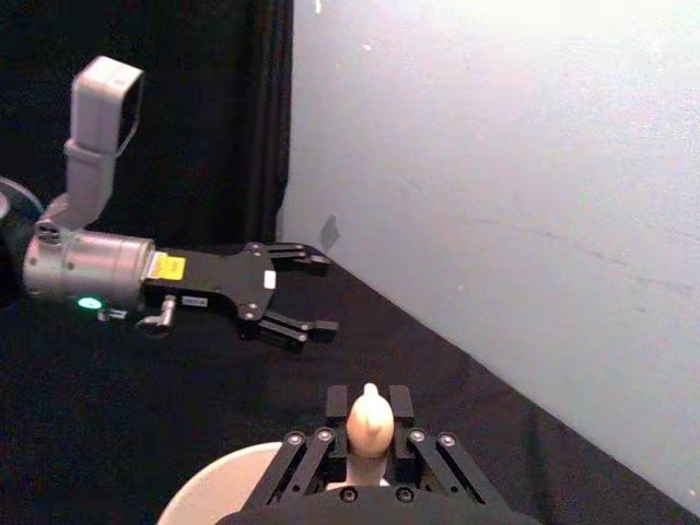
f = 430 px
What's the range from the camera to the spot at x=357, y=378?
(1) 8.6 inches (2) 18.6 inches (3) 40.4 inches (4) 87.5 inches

2

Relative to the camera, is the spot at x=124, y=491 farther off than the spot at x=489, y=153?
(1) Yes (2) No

2

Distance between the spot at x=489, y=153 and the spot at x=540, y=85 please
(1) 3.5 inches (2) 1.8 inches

1

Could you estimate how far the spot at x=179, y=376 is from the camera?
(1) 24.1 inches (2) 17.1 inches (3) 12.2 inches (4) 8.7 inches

2

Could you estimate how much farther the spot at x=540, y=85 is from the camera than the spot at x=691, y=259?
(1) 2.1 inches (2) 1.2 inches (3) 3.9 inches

3

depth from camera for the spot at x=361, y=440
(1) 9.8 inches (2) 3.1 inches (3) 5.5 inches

3

